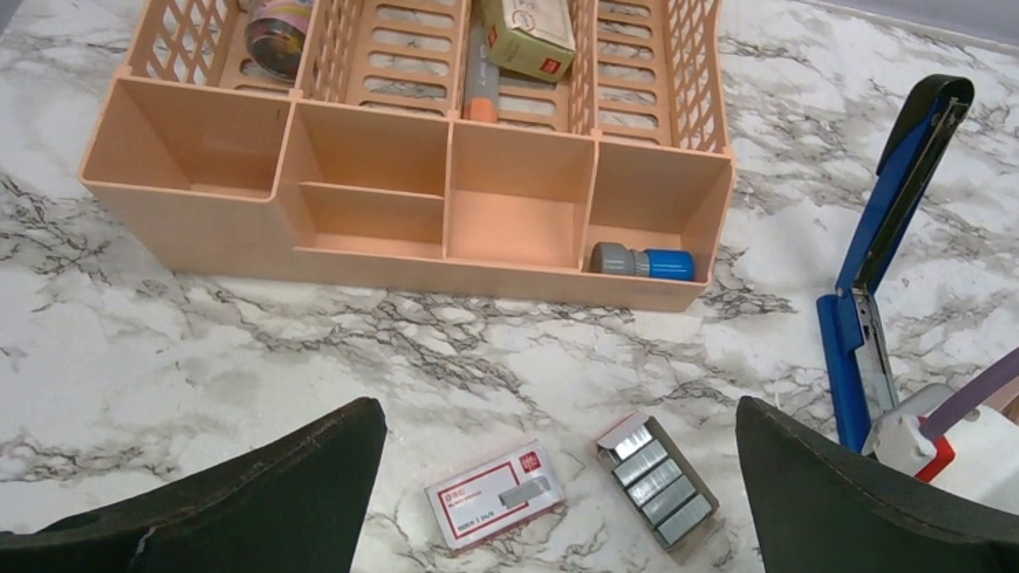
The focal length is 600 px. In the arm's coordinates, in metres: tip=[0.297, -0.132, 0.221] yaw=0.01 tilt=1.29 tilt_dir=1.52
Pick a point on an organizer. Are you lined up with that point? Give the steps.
Organizer: at (236, 199)
Where the gripper would land if it went straight down: (495, 510)
Offset right in the image ≈ -0.137 m
Offset up in the image ≈ 0.131 m
Image right, in the arm's axes = (cos(yaw), sin(yaw)) = (cos(0.01), sin(0.01)) = (1.000, 0.010)
Image up, in the arm's axes = (-sin(yaw), cos(yaw)) = (-0.010, 1.000)
Move = offset right · image right + offset up · image up = -0.137 · (1.000, 0.010) + 0.131 · (-0.010, 1.000) = (-0.138, 0.130) m
Goal = tip + move = (0.297, -0.132) + (-0.138, 0.130) = (0.159, -0.002) m
Length of the move = √((-0.138)² + 0.130²) = 0.190 m
Lined up (within 0.02 m)? 0.190 ≥ 0.02, so no
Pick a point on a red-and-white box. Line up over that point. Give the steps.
Red-and-white box: at (506, 492)
Where the gripper would land if it went straight down: (495, 510)
Offset right in the image ≈ 0.005 m
Offset up in the image ≈ 0.010 m
Image right, in the arm's axes = (cos(yaw), sin(yaw)) = (cos(0.01), sin(0.01)) = (1.000, 0.010)
Image up, in the arm's axes = (-sin(yaw), cos(yaw)) = (-0.010, 1.000)
Move = offset right · image right + offset up · image up = 0.005 · (1.000, 0.010) + 0.010 · (-0.010, 1.000) = (0.005, 0.010) m
Goal = tip + move = (0.297, -0.132) + (0.005, 0.010) = (0.302, -0.122) m
Length of the move = √(0.005² + 0.010²) = 0.011 m
Lined up already (within 0.02 m)? 0.011 < 0.02, so yes
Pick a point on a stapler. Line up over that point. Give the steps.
Stapler: at (938, 102)
Where the gripper would land if it went straight down: (495, 510)
Offset right in the image ≈ 0.226 m
Offset up in the image ≈ 0.211 m
Image right, in the arm's axes = (cos(yaw), sin(yaw)) = (cos(0.01), sin(0.01)) = (1.000, 0.010)
Image up, in the arm's axes = (-sin(yaw), cos(yaw)) = (-0.010, 1.000)
Move = offset right · image right + offset up · image up = 0.226 · (1.000, 0.010) + 0.211 · (-0.010, 1.000) = (0.224, 0.213) m
Goal = tip + move = (0.297, -0.132) + (0.224, 0.213) = (0.521, 0.081) m
Length of the move = √(0.224² + 0.213²) = 0.309 m
Lined up already (within 0.02 m)? 0.309 ≥ 0.02, so no
